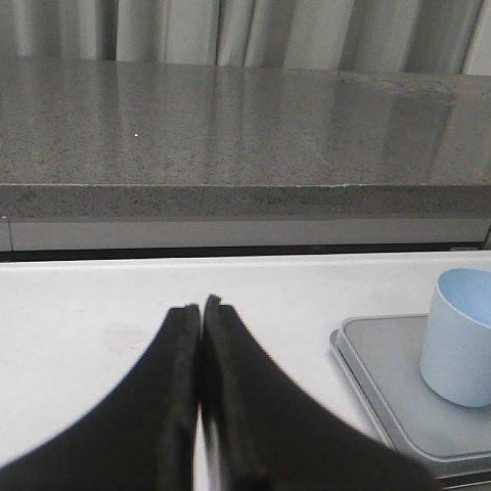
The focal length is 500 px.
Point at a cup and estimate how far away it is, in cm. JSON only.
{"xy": [473, 355], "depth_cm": 34.6}
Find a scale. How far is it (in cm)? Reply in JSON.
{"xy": [473, 447], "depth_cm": 34.5}
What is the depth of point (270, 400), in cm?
7.7
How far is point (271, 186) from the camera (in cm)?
55.8
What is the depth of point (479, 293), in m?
0.384
